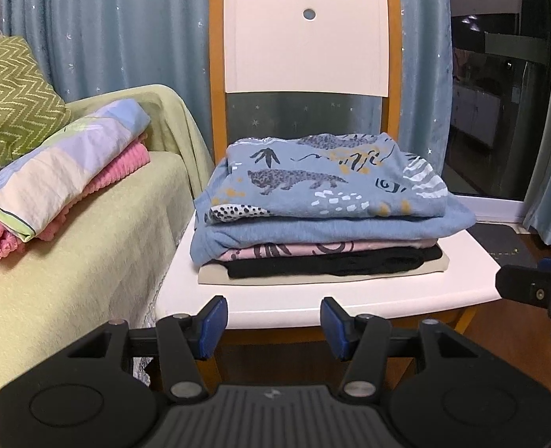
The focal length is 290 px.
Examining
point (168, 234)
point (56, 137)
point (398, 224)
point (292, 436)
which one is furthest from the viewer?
point (168, 234)

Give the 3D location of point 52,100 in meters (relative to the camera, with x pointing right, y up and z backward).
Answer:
(-0.501, 0.289, -0.481)

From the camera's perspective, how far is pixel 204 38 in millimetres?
640

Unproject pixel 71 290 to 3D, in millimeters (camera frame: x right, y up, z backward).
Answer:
(-258, -80, -301)

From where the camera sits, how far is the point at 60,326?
0.264 meters

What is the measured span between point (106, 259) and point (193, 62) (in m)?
0.562

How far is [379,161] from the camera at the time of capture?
0.303m

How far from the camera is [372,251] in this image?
10.47 inches

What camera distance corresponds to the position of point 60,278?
0.300m

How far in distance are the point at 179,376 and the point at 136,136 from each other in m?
0.632

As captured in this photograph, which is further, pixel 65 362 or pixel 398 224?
pixel 398 224

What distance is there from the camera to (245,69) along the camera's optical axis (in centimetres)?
50.9

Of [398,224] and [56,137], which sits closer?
[398,224]

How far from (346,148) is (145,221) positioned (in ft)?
1.193

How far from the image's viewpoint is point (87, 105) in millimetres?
582

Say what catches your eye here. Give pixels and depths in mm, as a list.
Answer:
- white chair seat [352,297]: 255 mm
- striped cloth [60,166]: 369 mm
- bed [55,292]: 282 mm
- blue animal-print garment [312,177]: 285 mm

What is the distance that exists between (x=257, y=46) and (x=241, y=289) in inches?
18.02

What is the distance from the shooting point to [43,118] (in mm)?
453
